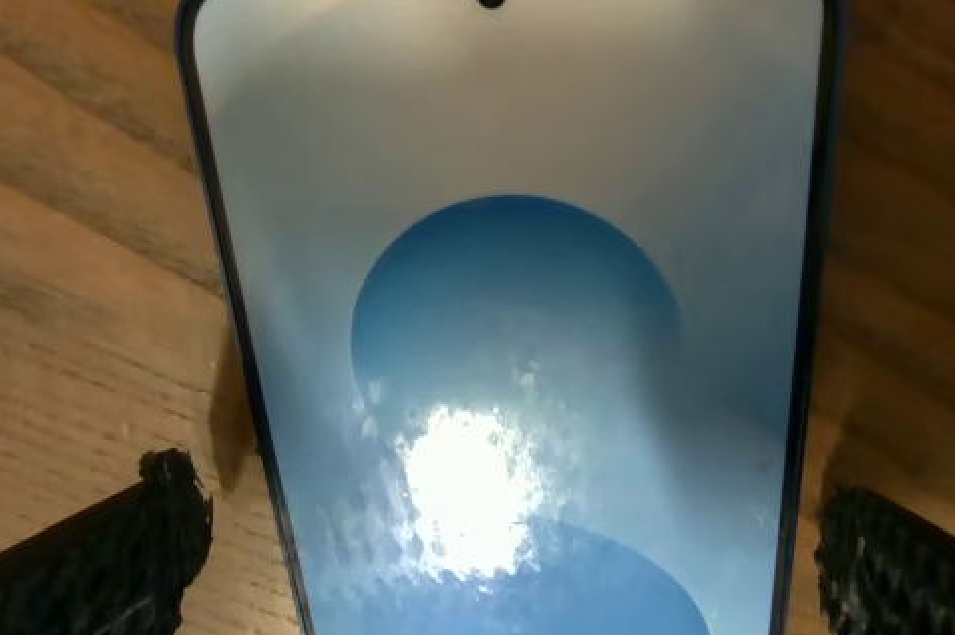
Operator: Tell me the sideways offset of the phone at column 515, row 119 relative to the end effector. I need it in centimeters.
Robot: 0.1cm right
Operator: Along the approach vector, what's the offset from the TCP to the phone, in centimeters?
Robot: 1.0cm
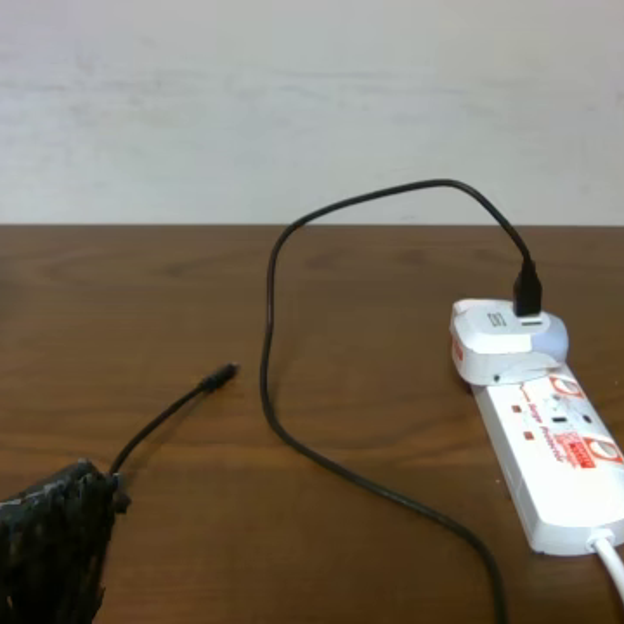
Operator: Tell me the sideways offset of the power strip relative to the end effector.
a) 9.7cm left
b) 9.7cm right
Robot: b)
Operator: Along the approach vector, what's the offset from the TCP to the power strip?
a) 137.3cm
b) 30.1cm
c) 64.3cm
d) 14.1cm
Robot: d)
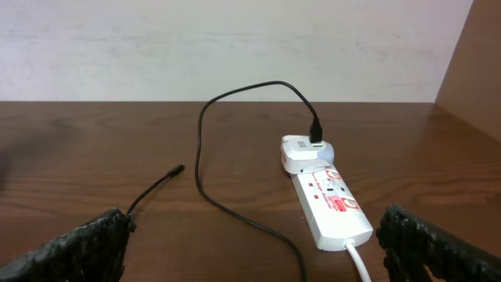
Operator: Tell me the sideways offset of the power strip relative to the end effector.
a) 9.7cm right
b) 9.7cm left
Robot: a)
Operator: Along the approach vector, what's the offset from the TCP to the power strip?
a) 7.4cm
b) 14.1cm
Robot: b)
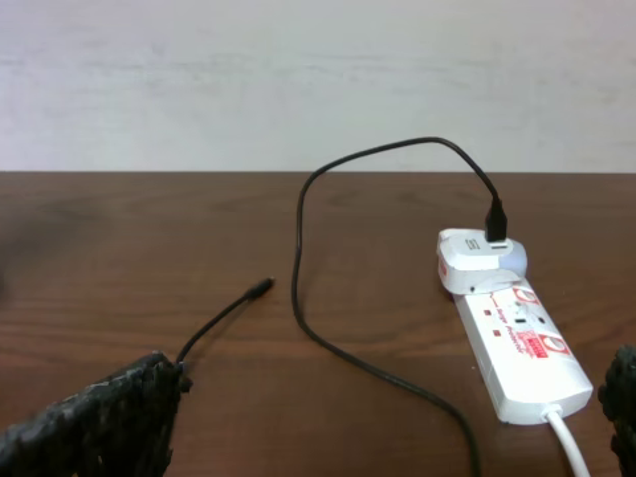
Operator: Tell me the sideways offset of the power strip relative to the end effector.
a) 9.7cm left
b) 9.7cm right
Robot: b)
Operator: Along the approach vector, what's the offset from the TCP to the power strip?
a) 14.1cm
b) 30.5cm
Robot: a)
